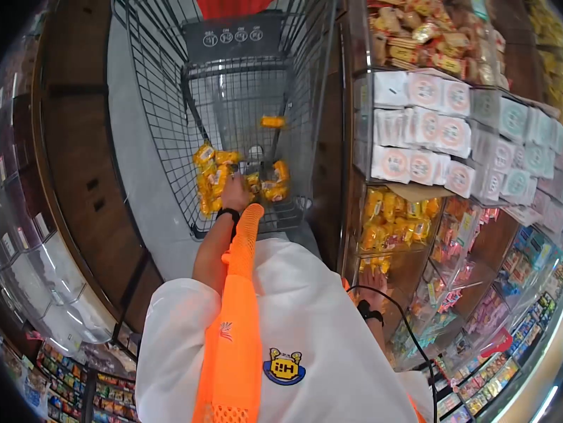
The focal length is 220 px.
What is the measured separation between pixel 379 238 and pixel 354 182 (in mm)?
213

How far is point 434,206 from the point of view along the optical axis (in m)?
0.55

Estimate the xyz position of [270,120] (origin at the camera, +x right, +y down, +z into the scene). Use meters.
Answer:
(-0.044, -0.318, 0.717)

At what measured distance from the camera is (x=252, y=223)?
49.9 cm

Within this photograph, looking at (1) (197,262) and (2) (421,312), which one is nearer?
(1) (197,262)

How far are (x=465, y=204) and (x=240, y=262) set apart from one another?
2.016ft

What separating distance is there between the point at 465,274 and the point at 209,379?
945mm

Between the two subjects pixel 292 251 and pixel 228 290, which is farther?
pixel 292 251

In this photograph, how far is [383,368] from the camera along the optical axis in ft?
0.75

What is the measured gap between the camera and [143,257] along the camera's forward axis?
1.20 m

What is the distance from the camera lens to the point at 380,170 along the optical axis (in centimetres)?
50.1

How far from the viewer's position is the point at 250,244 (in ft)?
1.34

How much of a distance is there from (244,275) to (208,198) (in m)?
0.48

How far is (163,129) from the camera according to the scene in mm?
480

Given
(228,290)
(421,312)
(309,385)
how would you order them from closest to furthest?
(309,385) < (228,290) < (421,312)

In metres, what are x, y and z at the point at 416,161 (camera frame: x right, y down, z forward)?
(0.342, -0.127, 0.464)

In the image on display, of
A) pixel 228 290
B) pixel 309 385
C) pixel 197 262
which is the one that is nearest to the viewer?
pixel 309 385

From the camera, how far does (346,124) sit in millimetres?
653

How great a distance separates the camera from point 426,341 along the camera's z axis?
775 millimetres

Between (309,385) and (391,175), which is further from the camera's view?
(391,175)

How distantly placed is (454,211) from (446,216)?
6.5 cm

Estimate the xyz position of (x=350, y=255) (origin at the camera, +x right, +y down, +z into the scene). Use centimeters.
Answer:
(27.5, 17.7, 83.3)

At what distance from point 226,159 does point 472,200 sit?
2.596ft
